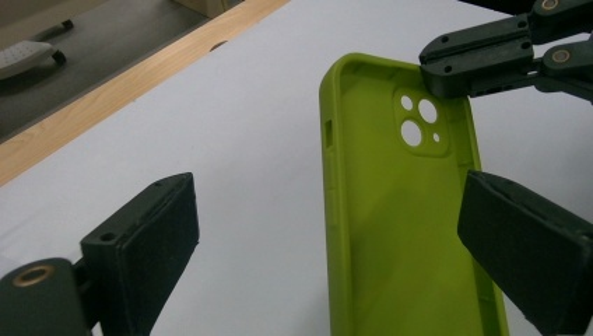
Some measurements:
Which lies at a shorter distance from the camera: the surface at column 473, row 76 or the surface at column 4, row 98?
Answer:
The surface at column 473, row 76 is closer.
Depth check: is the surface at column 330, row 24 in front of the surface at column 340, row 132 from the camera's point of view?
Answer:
No.
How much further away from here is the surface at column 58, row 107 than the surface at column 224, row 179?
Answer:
By about 1.055 m.
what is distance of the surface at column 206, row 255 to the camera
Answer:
The surface at column 206, row 255 sits about 0.238 m away.
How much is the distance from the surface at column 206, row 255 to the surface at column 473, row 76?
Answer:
About 0.212 m.
